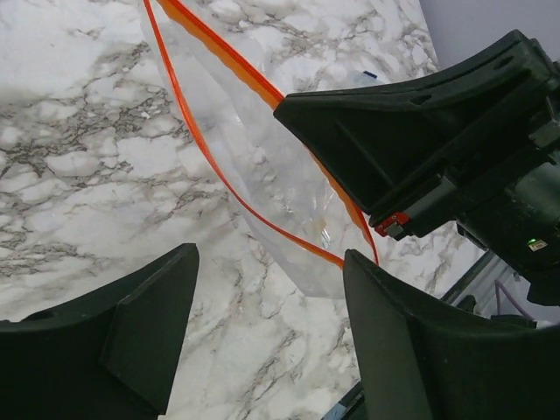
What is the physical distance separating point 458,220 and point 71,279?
29.5cm

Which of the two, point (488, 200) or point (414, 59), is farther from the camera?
point (414, 59)

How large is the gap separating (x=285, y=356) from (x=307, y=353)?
3.3cm

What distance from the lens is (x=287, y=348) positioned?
40.2 cm

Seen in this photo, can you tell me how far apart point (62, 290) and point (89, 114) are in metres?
0.159

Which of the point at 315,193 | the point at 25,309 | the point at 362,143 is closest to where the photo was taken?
the point at 362,143

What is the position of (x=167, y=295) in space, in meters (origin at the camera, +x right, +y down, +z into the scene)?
(-0.037, 0.026, 0.111)

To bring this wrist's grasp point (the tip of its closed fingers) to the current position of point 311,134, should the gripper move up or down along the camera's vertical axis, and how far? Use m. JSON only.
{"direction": "up", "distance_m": 0.064}

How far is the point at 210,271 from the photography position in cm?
36.0

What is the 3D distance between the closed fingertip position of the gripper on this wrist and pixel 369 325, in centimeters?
5.9

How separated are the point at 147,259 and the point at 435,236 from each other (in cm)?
50.3

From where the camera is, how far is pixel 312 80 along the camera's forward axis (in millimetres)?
489

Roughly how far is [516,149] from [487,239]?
0.049 m

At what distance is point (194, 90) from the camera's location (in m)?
0.378

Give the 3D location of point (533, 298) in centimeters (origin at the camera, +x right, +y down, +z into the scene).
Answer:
(14.5, 4.9, 19.5)

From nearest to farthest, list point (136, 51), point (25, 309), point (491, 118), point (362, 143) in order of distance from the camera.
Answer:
point (491, 118)
point (362, 143)
point (25, 309)
point (136, 51)

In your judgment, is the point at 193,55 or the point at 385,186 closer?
the point at 385,186

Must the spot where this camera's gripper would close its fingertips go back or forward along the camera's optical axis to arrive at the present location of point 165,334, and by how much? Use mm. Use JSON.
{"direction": "back", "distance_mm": 39}

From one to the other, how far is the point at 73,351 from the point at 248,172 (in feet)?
1.148

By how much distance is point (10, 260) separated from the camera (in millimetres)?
265

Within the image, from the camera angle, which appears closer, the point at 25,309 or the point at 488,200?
the point at 488,200

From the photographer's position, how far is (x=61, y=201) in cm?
29.0

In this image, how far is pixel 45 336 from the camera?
0.181 feet

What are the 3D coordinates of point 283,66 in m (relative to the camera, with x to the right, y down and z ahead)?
(0.002, -0.199, 0.461)

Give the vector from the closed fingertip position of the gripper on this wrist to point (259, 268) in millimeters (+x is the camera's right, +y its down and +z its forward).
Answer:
(-20, 43, 246)

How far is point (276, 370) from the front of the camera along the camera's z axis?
389 millimetres

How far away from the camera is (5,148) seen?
272 mm
